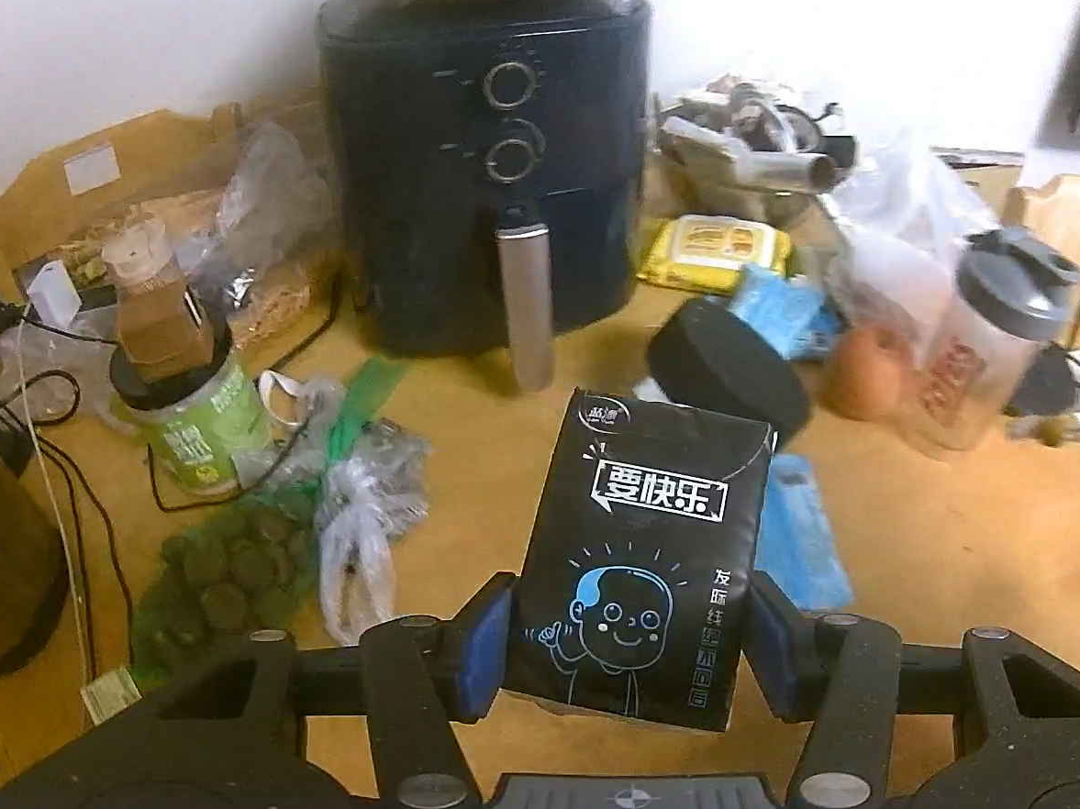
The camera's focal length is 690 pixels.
Operator: Give me the depth of the dark air fryer located at 486,125.
[A] 39.3 cm
[B] 17.9 cm
[C] 8.1 cm
Robot: A
Operator: whats closer to the camera the black sponge or the small box located at 634,584
[A] the black sponge
[B] the small box
Robot: B
Operator: Determine the physical width of the small box located at 634,584.
[A] 4.3 cm
[B] 6.3 cm
Robot: A
Operator: What's the overall length of the small box located at 634,584?
[A] 6.3 cm
[B] 0.7 cm
[C] 3.0 cm
[D] 1.4 cm
Robot: A
